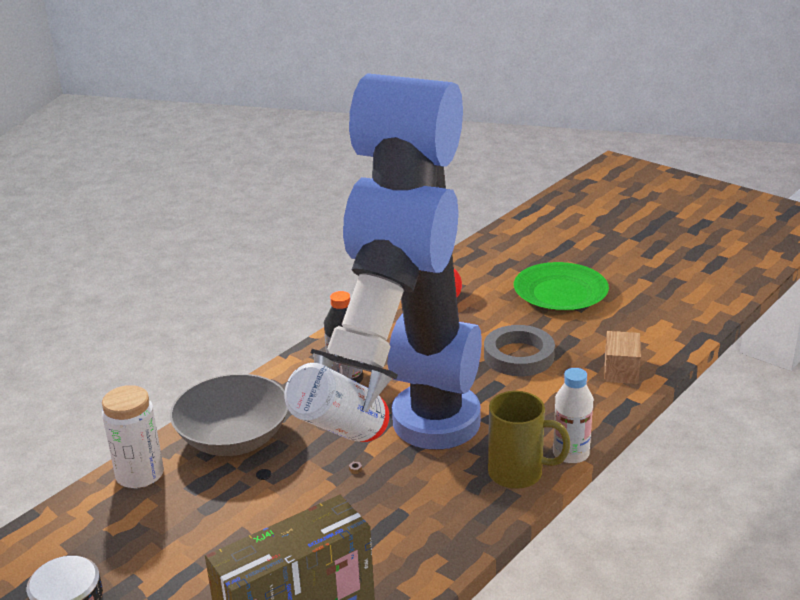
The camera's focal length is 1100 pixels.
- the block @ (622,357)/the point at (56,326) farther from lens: the point at (56,326)
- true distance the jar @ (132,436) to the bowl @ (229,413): 0.21 meters
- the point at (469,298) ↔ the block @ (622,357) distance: 0.35 meters
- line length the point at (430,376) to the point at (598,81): 3.31 meters
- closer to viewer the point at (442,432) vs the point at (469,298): the point at (442,432)
